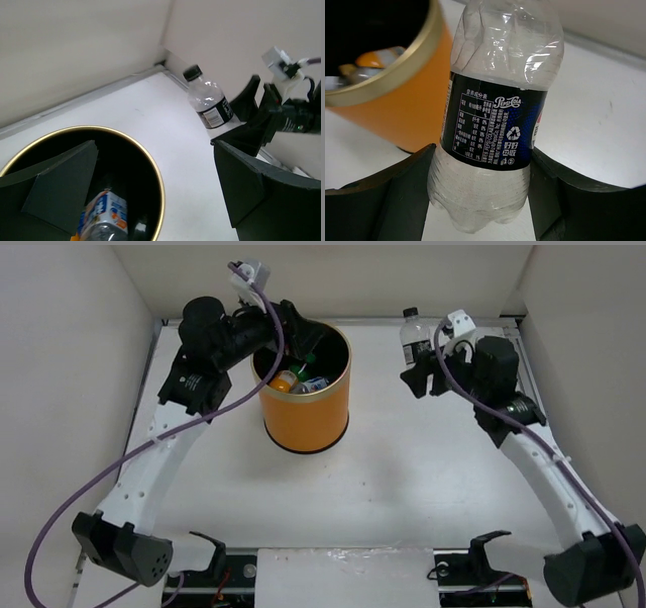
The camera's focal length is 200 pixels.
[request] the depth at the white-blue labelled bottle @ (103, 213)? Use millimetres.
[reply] 312 millimeters
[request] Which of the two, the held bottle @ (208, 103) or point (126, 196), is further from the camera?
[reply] Point (126, 196)
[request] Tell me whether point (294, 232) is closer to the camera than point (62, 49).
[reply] Yep
